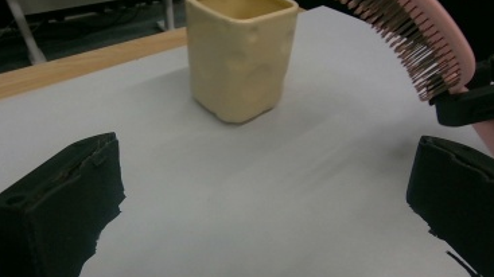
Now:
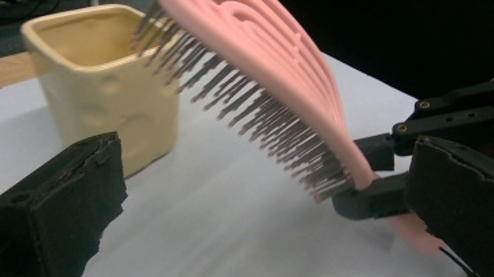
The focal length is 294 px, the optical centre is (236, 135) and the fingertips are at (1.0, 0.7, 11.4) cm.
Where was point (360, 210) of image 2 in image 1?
[460, 114]
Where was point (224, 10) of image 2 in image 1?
out of view
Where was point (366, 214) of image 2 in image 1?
[466, 119]
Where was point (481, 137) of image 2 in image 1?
out of view
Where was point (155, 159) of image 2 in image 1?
[265, 111]
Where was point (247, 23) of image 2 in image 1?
out of view
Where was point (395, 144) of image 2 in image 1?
[491, 69]
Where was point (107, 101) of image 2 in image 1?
[248, 49]
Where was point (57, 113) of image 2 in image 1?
[194, 69]
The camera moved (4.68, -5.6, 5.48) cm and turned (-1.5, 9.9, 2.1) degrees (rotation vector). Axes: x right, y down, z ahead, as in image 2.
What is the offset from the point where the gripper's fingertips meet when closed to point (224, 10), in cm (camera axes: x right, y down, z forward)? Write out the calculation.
Match in image 1: out of view, so can't triangulate
Depth by eye: about 9.8 cm
Right of the camera = (x - centre x) * depth / focal length = (224 - 236) * 9.8 / 294 = -0.4 cm
Down from the camera = (y - centre y) * depth / focal length = (10 - 135) * 9.8 / 294 = -4.2 cm
From the fingertips = (right, down, depth) - fingertips = (-0.4, -4.2, 9.8) - (1.0, 0.7, 11.4) = (-1.4, -4.9, -1.6) cm
Between the fingers? no
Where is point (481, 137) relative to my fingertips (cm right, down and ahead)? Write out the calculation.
Match in image 1: out of view, so can't triangulate
Depth by eye: about 15.8 cm
Right of the camera = (x - centre x) * depth / focal length = (481 - 236) * 15.8 / 294 = 13.2 cm
Down from the camera = (y - centre y) * depth / focal length = (137 - 135) * 15.8 / 294 = 0.1 cm
From the fingertips = (right, down, depth) - fingertips = (13.2, 0.1, 15.8) - (1.0, 0.7, 11.4) = (12.2, -0.6, 4.4) cm
Between the fingers? no
